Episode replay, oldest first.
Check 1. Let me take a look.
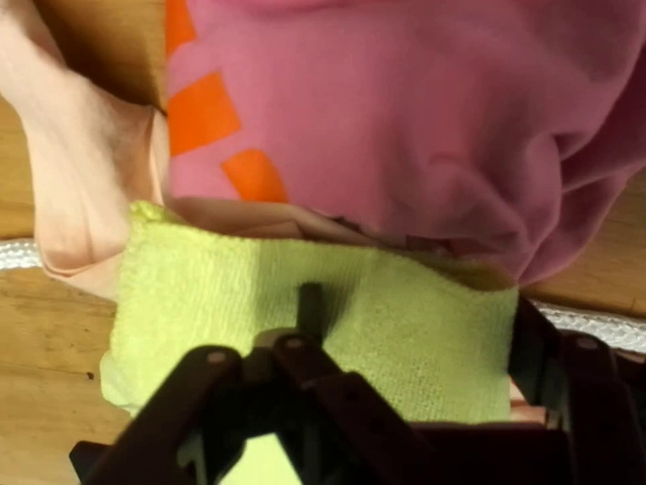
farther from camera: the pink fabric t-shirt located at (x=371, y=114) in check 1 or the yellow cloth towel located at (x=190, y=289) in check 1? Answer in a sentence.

I'd go with the yellow cloth towel.

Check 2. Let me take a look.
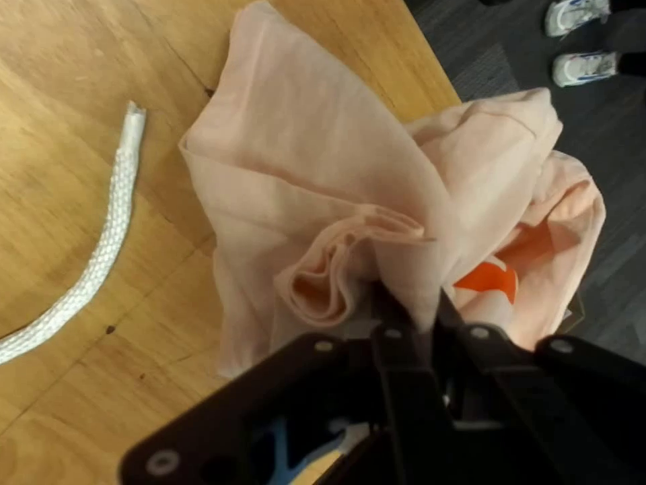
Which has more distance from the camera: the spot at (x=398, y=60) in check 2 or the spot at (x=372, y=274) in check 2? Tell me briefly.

Looks like the spot at (x=398, y=60) in check 2.

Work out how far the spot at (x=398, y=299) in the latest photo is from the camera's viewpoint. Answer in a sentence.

It's 14.9 cm away.

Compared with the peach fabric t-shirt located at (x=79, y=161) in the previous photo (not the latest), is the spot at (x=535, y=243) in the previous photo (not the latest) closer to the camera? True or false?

True

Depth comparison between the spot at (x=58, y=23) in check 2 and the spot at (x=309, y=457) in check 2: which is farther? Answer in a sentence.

That's the spot at (x=58, y=23) in check 2.

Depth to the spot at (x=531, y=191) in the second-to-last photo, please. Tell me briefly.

Maybe 13.2 cm.

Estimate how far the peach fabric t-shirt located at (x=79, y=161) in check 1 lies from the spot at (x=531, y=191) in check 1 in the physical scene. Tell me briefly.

Roughly 15.1 cm.

